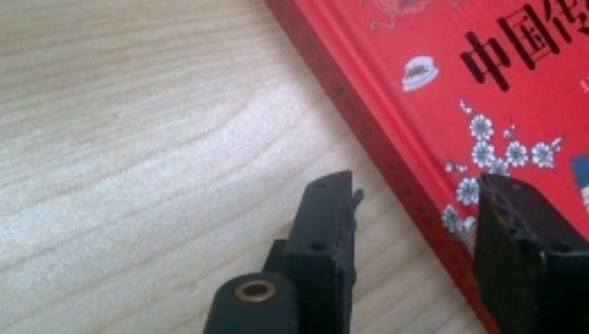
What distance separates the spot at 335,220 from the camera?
7.9 cm
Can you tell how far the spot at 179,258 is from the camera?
10.1 cm
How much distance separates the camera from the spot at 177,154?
10.8 cm
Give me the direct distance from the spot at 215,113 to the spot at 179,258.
3.3 cm
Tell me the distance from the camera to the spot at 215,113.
11.3 cm
